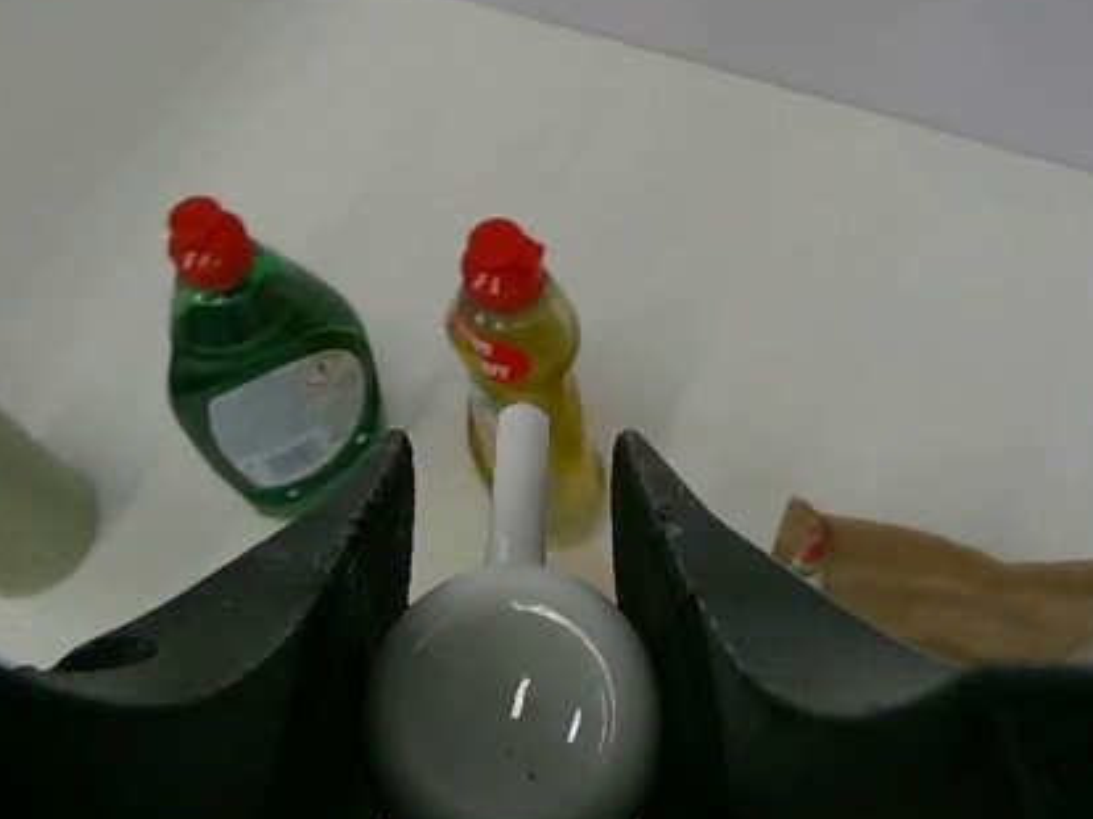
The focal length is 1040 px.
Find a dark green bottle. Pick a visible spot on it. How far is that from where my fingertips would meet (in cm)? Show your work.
Where the fingertips would meet: at (512, 448), depth ≈ 14.9 cm
Dark green bottle: at (270, 363), depth ≈ 42.8 cm
Ahead = object depth - fingertip depth = 42.8 - 14.9 = 27.9 cm
Right of the fingertips ≈ -10.7 cm
Down from the fingertips ≈ 0.3 cm
Distance = √(ahead² + right² + down²) = √(27.9² + (-10.7)² + 0.3²) = 29.9 cm
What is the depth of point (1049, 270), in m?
0.573
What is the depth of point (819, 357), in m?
0.553
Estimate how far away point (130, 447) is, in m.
0.552
